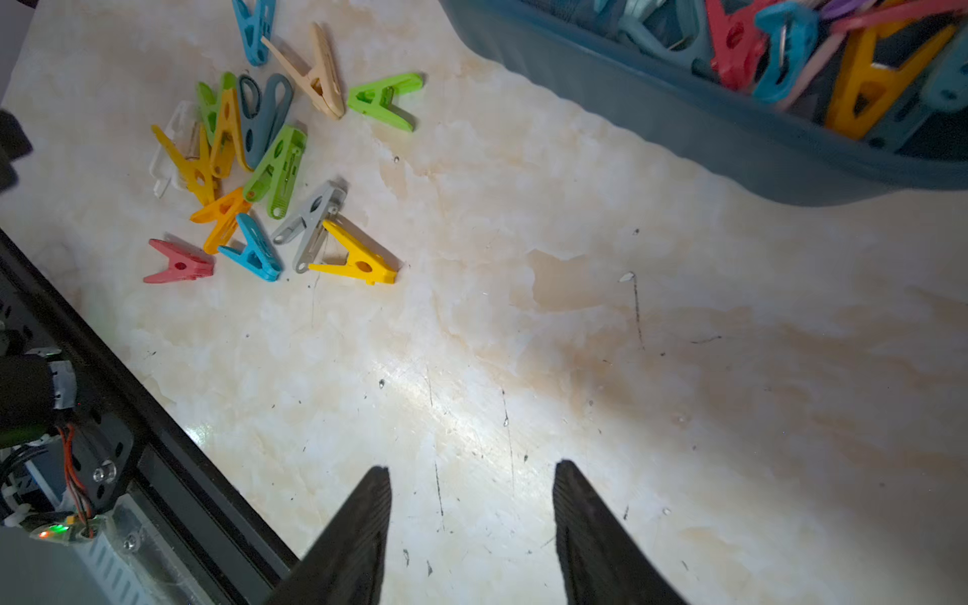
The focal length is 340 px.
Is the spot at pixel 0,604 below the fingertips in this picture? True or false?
True.

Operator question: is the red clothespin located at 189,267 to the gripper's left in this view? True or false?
True

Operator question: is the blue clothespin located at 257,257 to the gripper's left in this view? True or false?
True

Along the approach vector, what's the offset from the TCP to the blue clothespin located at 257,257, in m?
0.155 m.

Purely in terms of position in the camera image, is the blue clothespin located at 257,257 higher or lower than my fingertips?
Higher.

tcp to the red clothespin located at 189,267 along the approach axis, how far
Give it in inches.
Roughly 6.2 in.

